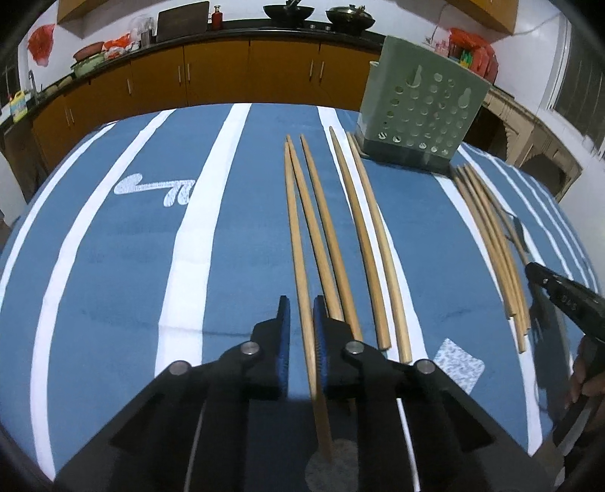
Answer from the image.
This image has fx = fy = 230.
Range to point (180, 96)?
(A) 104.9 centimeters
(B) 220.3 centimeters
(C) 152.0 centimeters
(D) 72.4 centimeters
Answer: (A)
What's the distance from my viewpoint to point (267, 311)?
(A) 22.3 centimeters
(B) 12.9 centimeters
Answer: (B)
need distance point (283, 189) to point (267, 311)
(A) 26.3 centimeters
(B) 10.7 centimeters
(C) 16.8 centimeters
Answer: (B)
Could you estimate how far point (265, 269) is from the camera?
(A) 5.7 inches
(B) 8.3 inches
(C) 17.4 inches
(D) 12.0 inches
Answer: (A)
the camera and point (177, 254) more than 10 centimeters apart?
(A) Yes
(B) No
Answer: (A)
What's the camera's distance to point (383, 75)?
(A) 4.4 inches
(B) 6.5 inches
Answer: (B)
